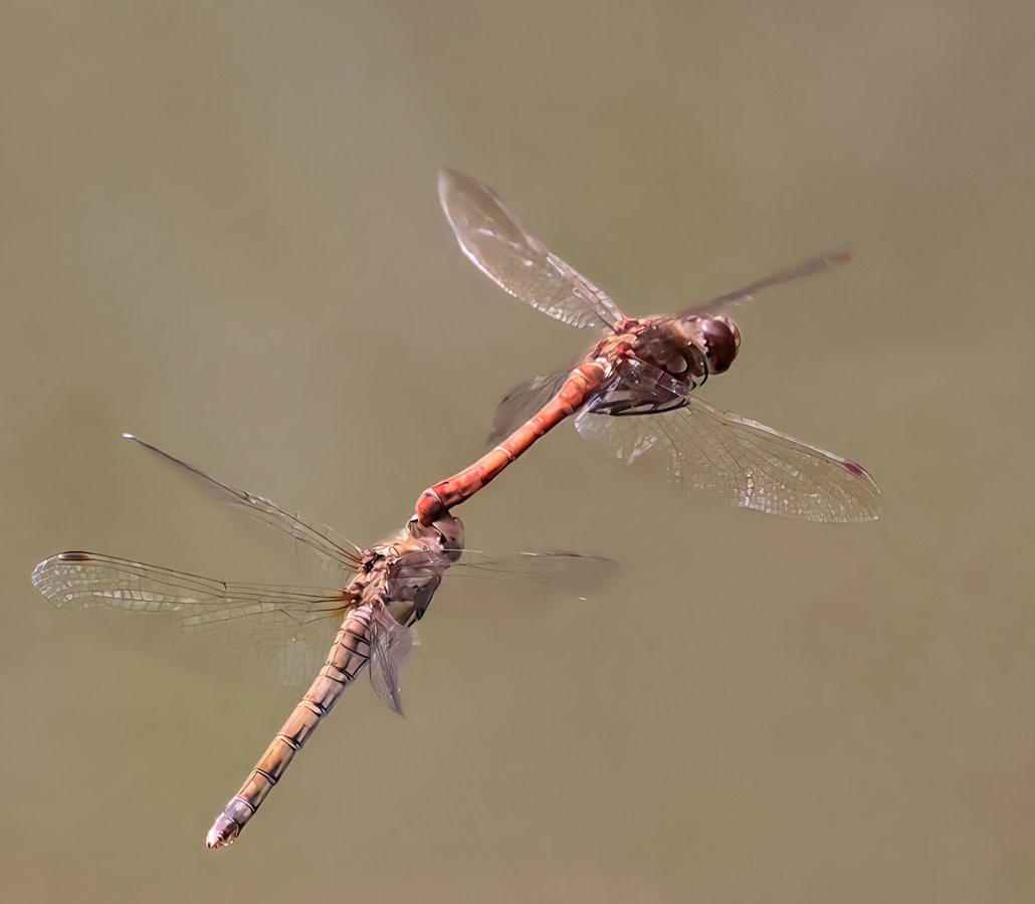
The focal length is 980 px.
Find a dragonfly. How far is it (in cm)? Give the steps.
Pixel: (297, 613)
Edges: (44, 596), (612, 571)
Apparent span = √((612 - 44)² + (596 - 571)²) = 569 px
Real span ≈ 5.5 cm
Distance = focal length · real span / apparent span = 980 · 5.5 / 569 = 9.5 cm
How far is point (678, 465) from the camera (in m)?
0.110
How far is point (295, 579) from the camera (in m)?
0.097
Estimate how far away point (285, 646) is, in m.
0.096
